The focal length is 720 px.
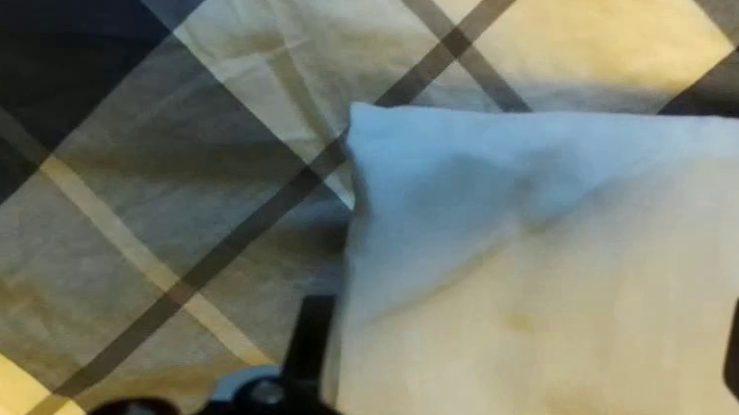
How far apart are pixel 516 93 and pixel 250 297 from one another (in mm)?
142

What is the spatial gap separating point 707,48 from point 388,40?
12.8 centimetres

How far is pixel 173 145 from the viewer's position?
0.304 metres

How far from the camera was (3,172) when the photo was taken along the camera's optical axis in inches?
12.13

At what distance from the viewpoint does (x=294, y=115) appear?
0.985 ft

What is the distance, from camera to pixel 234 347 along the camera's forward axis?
0.320 m

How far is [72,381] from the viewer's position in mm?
325

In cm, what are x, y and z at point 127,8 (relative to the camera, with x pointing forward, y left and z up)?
(29.2, 9.5, 7.8)

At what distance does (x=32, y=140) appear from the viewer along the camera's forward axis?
305 millimetres

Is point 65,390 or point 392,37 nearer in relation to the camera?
point 392,37

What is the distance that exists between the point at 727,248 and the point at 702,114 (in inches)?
2.67

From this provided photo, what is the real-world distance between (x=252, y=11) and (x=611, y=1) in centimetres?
14.2

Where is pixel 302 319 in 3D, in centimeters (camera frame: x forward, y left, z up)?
(14.3, 1.3, -2.2)

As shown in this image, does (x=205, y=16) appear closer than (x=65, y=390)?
Yes

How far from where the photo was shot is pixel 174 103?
30.0 cm

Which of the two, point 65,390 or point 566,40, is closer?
point 566,40

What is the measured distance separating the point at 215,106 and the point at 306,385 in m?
0.198

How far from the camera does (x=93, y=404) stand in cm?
32.8

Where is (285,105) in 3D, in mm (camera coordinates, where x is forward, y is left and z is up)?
(299, 34, 41)

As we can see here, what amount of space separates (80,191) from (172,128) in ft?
0.159

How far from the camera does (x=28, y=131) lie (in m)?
0.304
